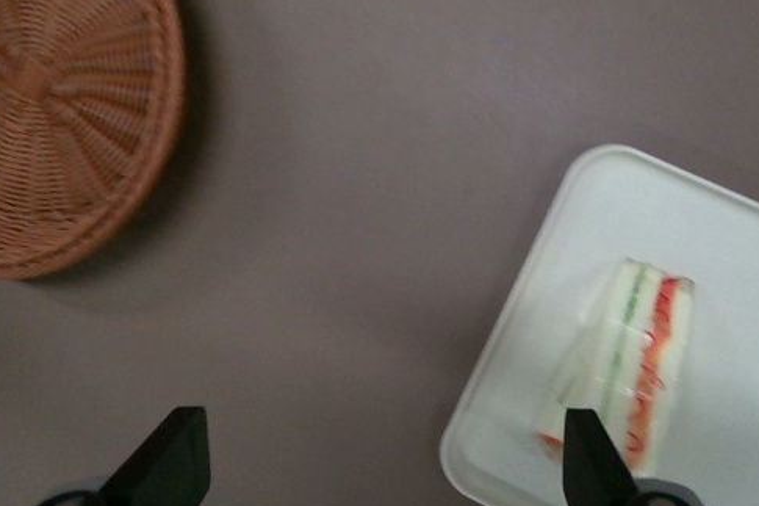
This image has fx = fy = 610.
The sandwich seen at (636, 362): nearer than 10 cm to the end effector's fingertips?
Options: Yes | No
No
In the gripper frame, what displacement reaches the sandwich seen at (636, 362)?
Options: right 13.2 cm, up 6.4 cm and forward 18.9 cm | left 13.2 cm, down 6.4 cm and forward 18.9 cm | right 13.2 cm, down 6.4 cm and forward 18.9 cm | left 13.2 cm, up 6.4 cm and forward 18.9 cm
right 13.2 cm, down 6.4 cm and forward 18.9 cm
